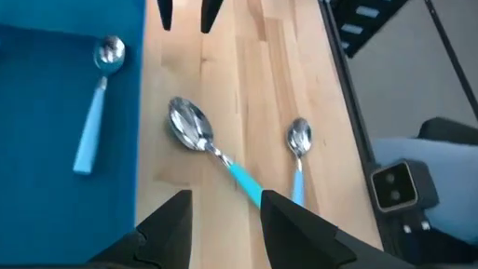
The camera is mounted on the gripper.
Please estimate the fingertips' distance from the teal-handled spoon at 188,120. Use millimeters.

189 mm

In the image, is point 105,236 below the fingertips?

Yes

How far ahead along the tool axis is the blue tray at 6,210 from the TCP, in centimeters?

10.4 cm

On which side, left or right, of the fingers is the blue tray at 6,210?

Left

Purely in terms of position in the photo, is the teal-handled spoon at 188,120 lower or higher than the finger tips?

Higher

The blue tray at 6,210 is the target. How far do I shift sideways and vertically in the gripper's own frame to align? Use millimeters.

161 mm left and 68 mm down

